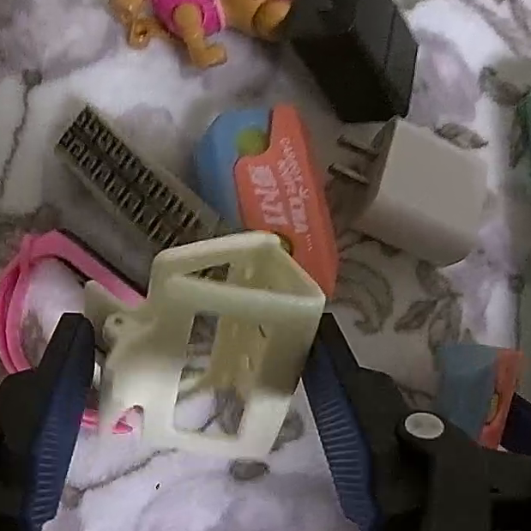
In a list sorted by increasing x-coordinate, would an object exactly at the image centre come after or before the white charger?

Before

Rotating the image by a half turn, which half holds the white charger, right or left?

Left

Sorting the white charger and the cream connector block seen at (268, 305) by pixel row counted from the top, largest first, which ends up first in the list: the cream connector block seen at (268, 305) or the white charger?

The cream connector block

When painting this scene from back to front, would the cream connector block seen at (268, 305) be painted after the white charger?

Yes

